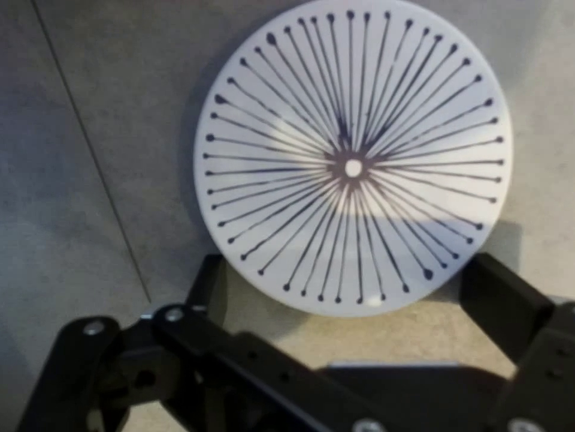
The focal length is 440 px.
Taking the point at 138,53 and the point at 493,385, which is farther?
the point at 138,53

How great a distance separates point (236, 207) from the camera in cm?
14.6

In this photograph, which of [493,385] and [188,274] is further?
[188,274]

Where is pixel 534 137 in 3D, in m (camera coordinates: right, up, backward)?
(0.083, 0.026, -0.154)

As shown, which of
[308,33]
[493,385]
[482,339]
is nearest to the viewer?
[493,385]

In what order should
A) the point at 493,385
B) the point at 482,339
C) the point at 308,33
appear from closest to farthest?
the point at 493,385 < the point at 308,33 < the point at 482,339

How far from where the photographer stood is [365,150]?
5.69 inches

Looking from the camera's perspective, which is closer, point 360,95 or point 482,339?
point 360,95

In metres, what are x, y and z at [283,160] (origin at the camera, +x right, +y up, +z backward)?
(-0.002, 0.018, -0.144)

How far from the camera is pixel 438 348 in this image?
0.164m

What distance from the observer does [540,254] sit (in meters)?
0.162

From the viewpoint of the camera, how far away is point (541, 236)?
0.161m

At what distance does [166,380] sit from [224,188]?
0.062 metres

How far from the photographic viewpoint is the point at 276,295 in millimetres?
150

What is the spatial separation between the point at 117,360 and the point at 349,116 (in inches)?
3.86

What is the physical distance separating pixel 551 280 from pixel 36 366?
192 mm

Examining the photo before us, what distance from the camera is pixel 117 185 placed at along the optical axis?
0.148 metres

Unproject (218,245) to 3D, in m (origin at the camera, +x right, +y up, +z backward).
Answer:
(-0.024, -0.010, -0.148)

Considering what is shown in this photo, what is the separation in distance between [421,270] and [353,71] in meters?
0.069

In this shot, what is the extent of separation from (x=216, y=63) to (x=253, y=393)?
104 millimetres

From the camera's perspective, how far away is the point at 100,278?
0.154 metres

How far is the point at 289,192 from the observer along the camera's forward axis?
14.6 cm

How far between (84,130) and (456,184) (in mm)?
125
